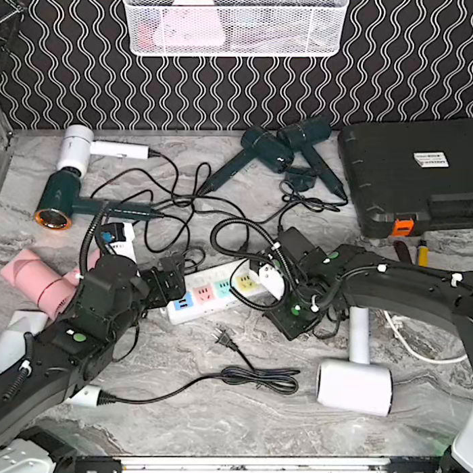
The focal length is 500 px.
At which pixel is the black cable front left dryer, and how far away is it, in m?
(280, 381), 0.853 m
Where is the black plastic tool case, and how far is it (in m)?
(407, 177), 1.069 m
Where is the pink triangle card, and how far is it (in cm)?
(193, 19), 88.5 cm
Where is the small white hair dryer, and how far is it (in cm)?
(78, 146), 113.6 cm
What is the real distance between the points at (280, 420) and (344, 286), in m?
0.324
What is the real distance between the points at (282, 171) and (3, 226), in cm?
61.2
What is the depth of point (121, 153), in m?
1.164
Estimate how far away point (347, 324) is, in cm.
91.0
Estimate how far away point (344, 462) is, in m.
0.794
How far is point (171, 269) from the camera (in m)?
0.775
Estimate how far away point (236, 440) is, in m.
0.806
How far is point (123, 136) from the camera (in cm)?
124.4
